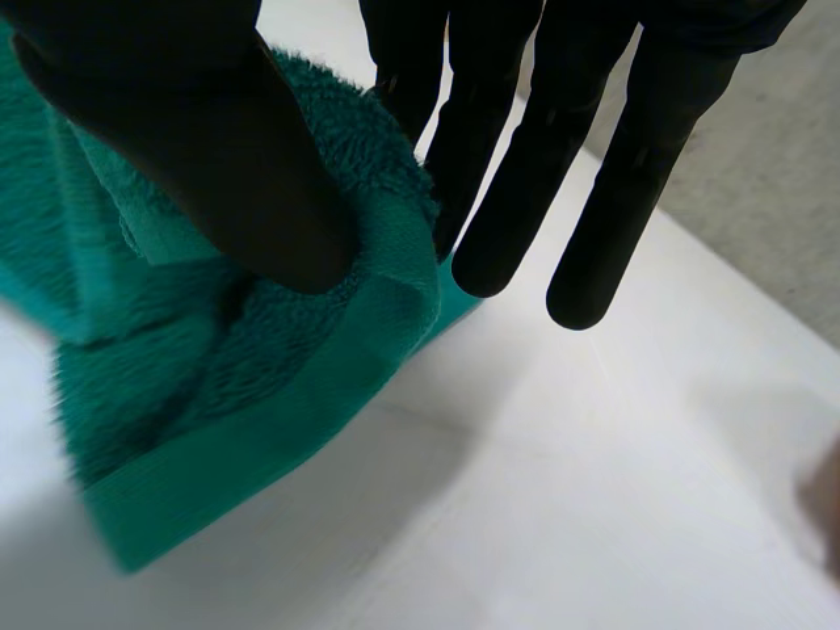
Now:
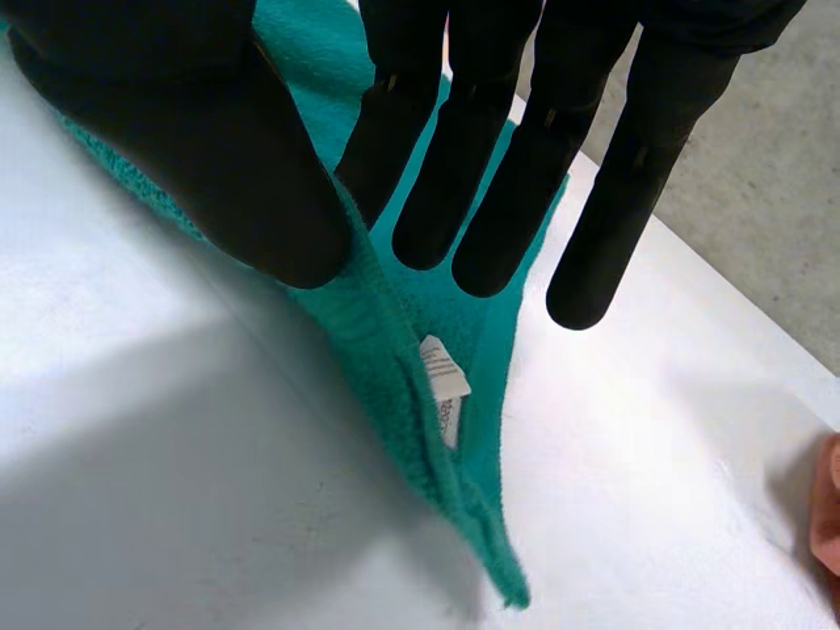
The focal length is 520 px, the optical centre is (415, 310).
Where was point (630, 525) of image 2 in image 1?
[665, 551]
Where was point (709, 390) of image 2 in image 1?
[731, 397]
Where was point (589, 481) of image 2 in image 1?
[623, 509]
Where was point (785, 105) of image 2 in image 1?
[792, 96]
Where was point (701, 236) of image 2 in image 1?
[712, 231]
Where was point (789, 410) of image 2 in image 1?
[812, 408]
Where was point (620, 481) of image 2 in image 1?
[652, 505]
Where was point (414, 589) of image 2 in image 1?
out of view
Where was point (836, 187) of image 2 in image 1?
out of view
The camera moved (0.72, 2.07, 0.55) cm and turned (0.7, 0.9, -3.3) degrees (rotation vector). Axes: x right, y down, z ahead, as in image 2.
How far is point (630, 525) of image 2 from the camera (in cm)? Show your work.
Match in image 1: (665, 551)
Lens distortion: small
Corrected for the turn = (665, 551) rotated by (-0.7, -0.9, 3.3) degrees = (642, 571)
Shift in y = 571 − 525 = 46 px
Pixels from centre = 571 − 310 = 261 px
Depth = (focal length × move down − pixels from centre × move ahead) ÷ shift = (520 × 2.07 − 261 × 0.55) ÷ 46 = (1076.4 − 143.55) ÷ 46 = 932.85 ÷ 46 = 20.3 cm
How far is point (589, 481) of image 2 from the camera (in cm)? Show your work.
Match in image 1: (623, 509)
Lens distortion: small
Corrected for the turn = (623, 509) rotated by (-0.7, -0.9, 3.3) degrees = (603, 527)
Shift in y = 527 − 481 = 46 px
Pixels from centre = 527 − 310 = 217 px
Depth = (focal length × move down − pixels from centre × move ahead) ÷ shift = (520 × 2.07 − 217 × 0.55) ÷ 46 = (1076.4 − 119.35) ÷ 46 = 957.05 ÷ 46 = 20.8 cm
